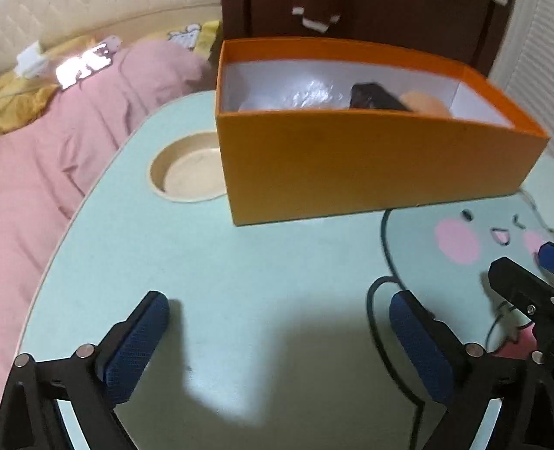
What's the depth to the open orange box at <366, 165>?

Roughly 11.5 cm from the viewpoint.

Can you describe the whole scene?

A pale green tabletop with black line artwork and pink spots on its right side holds an open orange box with a few things inside. Pink and yellow fabric lies beyond the table on the left, and something dark brown stands behind the box. The black fingers of a gripper reach in from the bottom of the view.

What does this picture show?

An open orange box holding a few items stands on a pale green table, with black gripper fingers in the foreground.

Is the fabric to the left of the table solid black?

No, the fabric there is pink and yellow.

